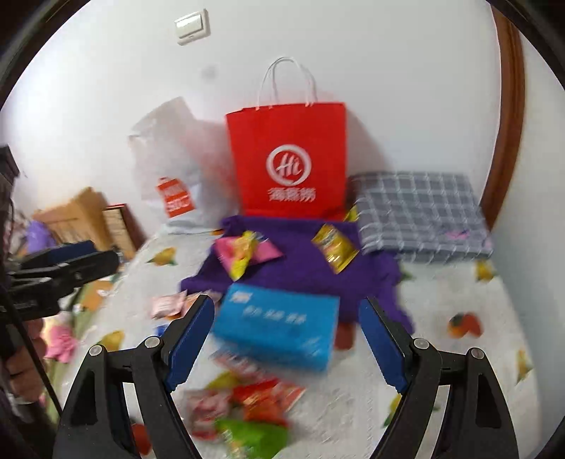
Question: Pixel 375,256 is how far from the camera (cm)?
Answer: 37.9cm

Question: Estimate the distance that separates pixel 375,256 and pixel 309,182. (in cm)
Answer: 19.2cm

Question: How far does pixel 457,155 lie from the point of view of this shot (cm)?
Answer: 40.1cm

Question: Give the 3D distance separating pixel 153,192 and pixel 244,173. (in cm)
Answer: 24.7cm

Question: Checking: how far is pixel 153,192 from my camera right now (cm)?
Answer: 45.4cm

